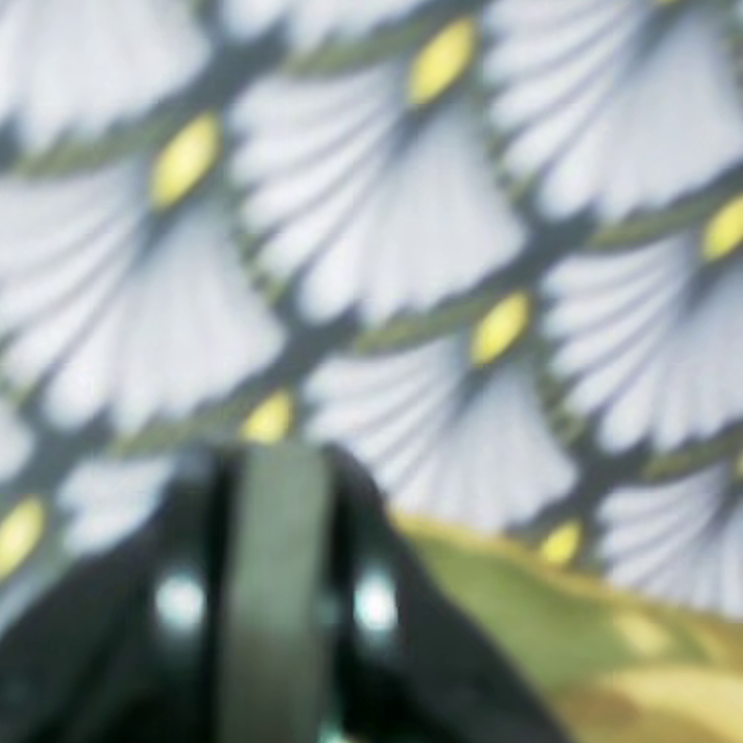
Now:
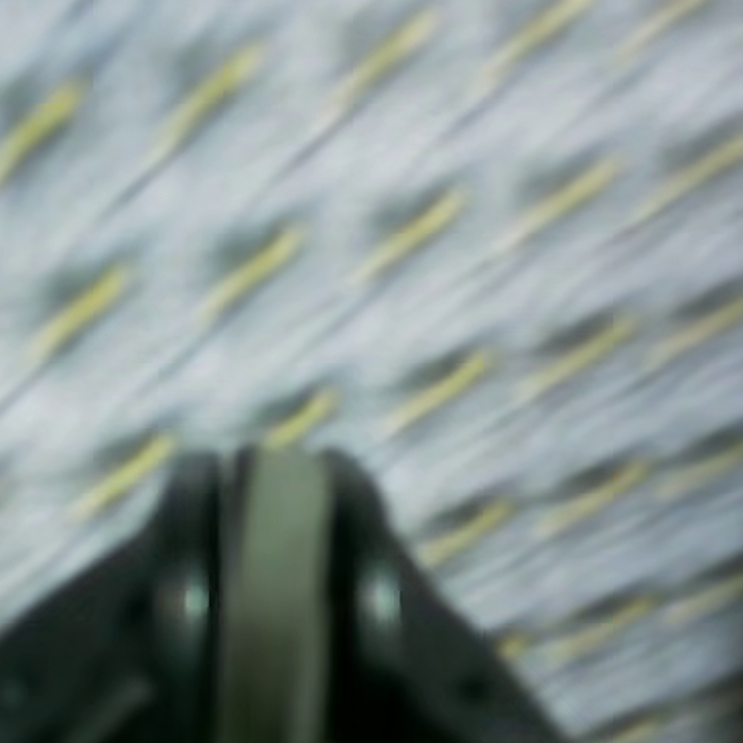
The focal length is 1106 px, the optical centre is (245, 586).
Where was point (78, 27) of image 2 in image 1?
out of view
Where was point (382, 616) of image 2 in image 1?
on the gripper
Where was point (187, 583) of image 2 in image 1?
on the gripper
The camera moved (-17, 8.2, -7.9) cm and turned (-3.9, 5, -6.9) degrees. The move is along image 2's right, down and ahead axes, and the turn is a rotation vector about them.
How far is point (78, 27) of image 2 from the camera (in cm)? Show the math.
In image 1: out of view, so can't triangulate
Estimated depth ≈ 15.0 cm
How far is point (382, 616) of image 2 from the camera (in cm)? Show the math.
In image 1: it moves with the camera, so can't triangulate
Estimated depth ≈ 9.2 cm
